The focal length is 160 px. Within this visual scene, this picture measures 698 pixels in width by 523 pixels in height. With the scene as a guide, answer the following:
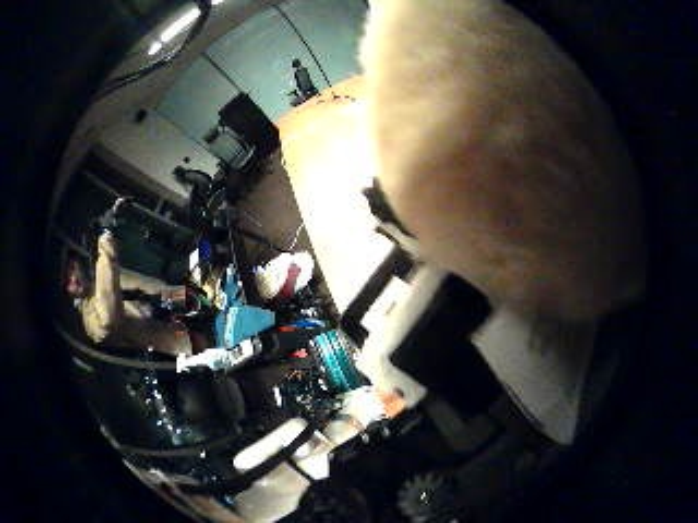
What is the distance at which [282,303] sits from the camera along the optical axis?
4.026 ft

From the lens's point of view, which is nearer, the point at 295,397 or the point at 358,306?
the point at 358,306

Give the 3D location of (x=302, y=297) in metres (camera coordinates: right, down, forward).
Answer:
(-0.337, 0.317, 1.219)

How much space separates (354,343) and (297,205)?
85.38 inches

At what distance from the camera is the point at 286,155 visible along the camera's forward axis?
1.061 m

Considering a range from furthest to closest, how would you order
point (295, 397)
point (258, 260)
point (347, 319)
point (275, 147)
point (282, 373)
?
point (275, 147)
point (258, 260)
point (282, 373)
point (295, 397)
point (347, 319)

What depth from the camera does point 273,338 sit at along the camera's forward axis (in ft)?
1.963

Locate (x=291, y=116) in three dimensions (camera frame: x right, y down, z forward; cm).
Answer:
(-61.9, -158.4, 143.4)

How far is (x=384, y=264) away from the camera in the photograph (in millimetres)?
261

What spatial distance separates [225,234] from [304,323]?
752mm

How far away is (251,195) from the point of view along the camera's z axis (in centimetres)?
276.1

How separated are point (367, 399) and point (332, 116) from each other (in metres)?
1.730

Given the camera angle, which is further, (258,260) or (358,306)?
(258,260)

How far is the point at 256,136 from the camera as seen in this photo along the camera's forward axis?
2615mm

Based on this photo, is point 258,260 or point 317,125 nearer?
point 317,125

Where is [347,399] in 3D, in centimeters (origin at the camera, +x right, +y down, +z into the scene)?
(0.7, 49.6, 44.9)

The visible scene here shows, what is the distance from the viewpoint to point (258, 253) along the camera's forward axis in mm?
2074

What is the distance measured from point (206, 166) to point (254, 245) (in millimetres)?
2772

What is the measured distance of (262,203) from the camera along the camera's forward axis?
2498 millimetres

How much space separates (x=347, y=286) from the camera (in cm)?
58.1

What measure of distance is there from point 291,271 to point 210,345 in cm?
75.8

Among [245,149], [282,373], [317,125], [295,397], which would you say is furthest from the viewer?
[245,149]

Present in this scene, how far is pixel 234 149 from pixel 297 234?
265.4 centimetres
